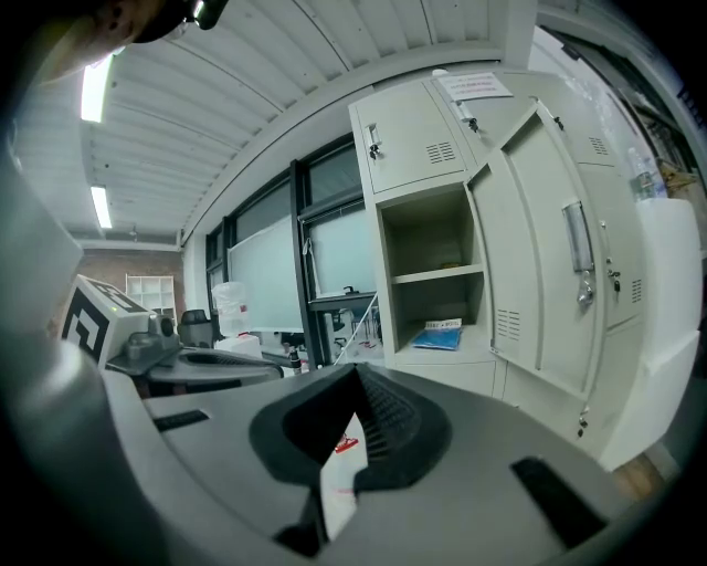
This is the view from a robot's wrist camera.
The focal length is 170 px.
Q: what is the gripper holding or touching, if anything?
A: a white packet with red print
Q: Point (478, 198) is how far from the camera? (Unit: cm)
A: 32.2 cm.
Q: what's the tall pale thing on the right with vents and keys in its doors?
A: a metal locker cabinet
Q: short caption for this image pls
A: Wrist view facing an open locker
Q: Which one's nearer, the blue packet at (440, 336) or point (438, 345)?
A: Point (438, 345).
